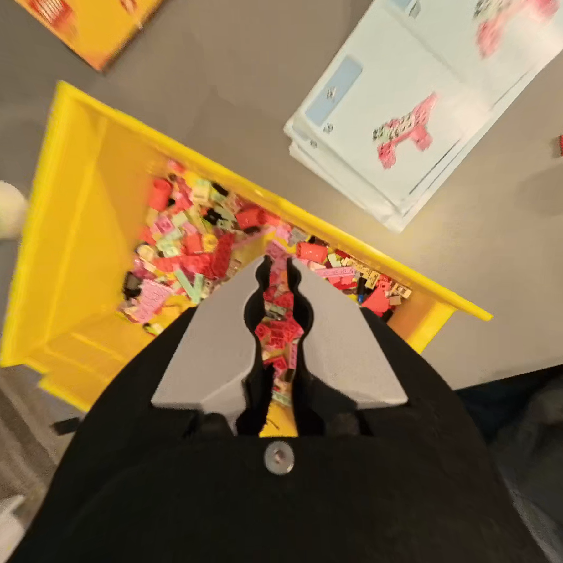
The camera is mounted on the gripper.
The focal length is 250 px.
How far is the surface at (391, 308) from me, looking through this camera? In centimeters, please. Answer in a sentence. From the lens, the surface at (391, 308) is about 24.6 centimeters away.
Please estimate how far the surface at (543, 62) lies from the surface at (65, 357). In centimeters, please. Answer in a sentence. The real-world distance between the surface at (543, 62) and the surface at (65, 357) is approximately 43.5 centimeters.
What's the range from the camera to the surface at (33, 85)? In centimeters, please. Answer in a sentence. In camera coordinates, the surface at (33, 85) has a depth of 25.0 centimeters.
how far away is the surface at (543, 62) from the camera in this shot
In centimeters, please. Answer in a sentence. The camera is separated from the surface at (543, 62) by 17.9 centimeters.
